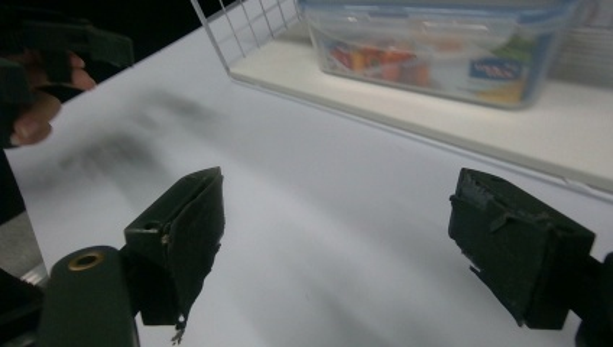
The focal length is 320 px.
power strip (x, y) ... no power strip in this image
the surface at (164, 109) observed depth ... 0.369 meters
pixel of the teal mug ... no teal mug in view
